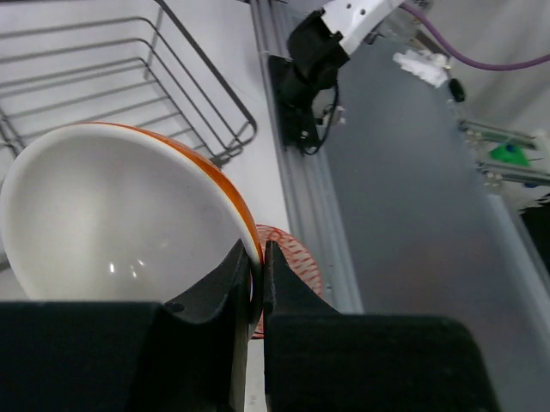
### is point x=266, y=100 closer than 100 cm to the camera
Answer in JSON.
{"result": true}

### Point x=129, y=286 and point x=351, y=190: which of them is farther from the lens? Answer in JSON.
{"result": "point x=351, y=190"}

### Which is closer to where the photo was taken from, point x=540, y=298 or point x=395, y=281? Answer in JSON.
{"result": "point x=395, y=281"}

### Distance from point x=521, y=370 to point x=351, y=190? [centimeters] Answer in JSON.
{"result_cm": 40.2}

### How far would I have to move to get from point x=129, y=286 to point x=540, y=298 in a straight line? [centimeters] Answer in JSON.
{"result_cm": 77.1}

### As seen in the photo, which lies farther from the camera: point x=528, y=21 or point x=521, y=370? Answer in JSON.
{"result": "point x=528, y=21"}

